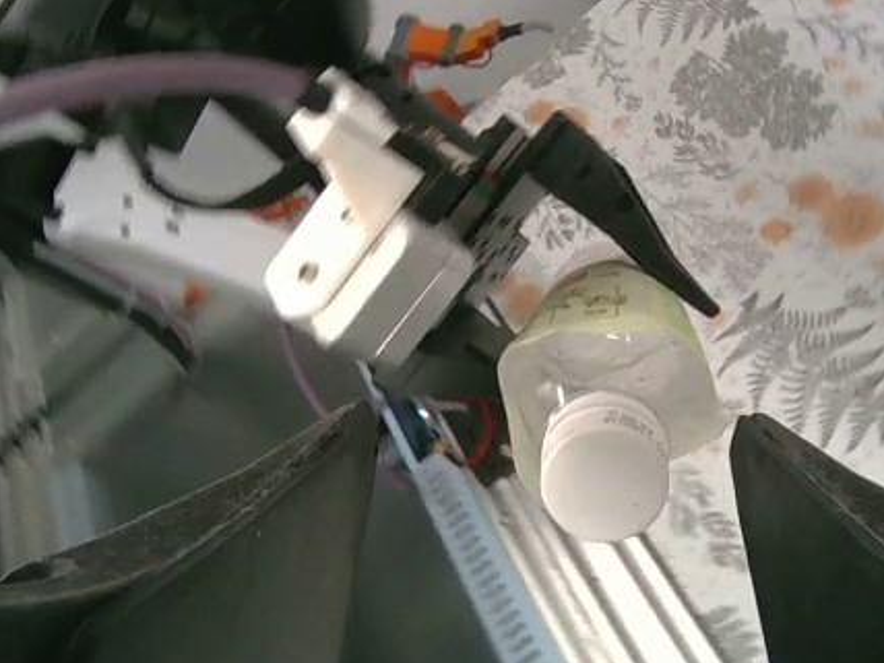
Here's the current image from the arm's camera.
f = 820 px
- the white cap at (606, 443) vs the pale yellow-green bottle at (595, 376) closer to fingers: white cap
